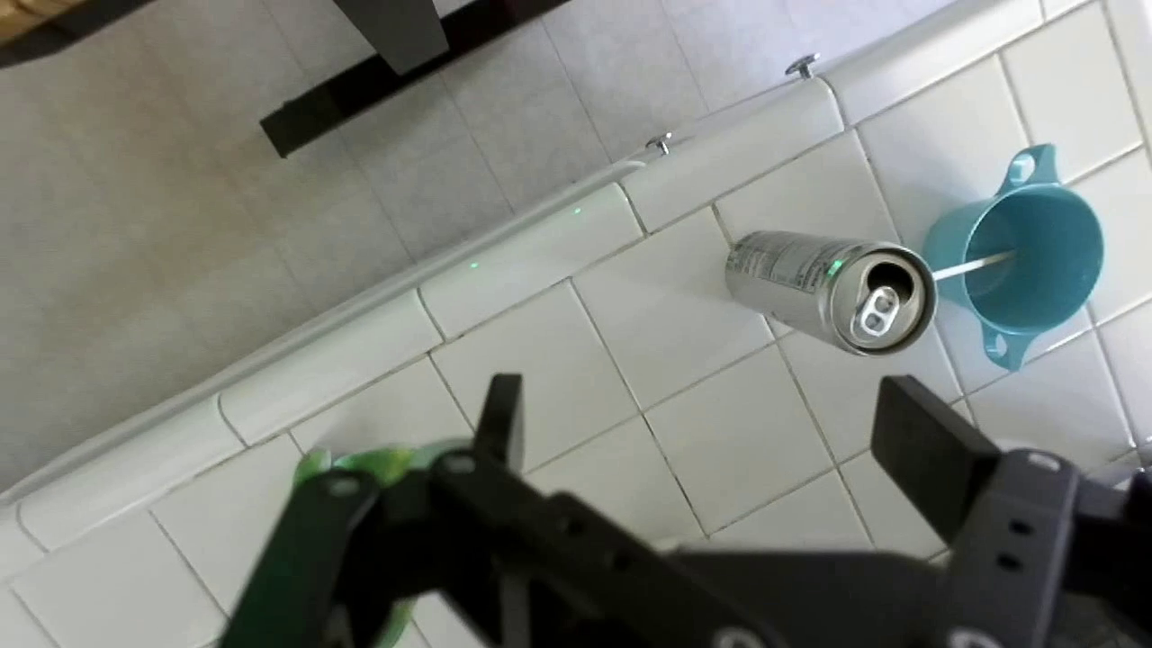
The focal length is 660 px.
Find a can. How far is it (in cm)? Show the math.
Pixel: (801, 279)
Edge pixels: (824, 342), (835, 237)
Size in pixels = √((835 - 824)² + (342 - 237)²) = 106 px
Real size ≈ 5.6 cm
Distance = focal length · real size / size in pixels = 660 · 5.6 / 106 = 34.9 cm
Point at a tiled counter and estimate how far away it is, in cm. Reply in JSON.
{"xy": [684, 306], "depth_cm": 46.4}
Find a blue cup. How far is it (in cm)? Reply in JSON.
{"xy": [1044, 243], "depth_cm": 44.3}
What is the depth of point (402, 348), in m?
0.452
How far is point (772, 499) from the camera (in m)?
0.500
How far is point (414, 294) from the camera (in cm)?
44.8
